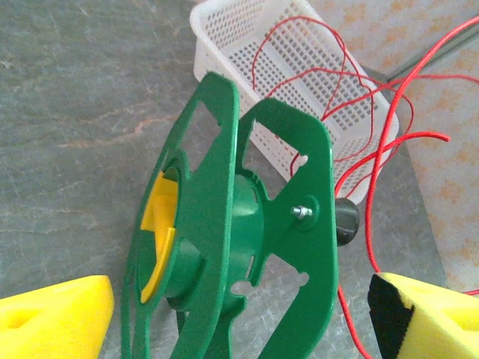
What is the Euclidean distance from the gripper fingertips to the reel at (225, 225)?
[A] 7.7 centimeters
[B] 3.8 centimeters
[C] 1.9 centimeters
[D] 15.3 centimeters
B
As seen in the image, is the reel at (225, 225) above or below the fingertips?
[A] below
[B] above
B
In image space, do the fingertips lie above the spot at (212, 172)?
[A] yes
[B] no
B
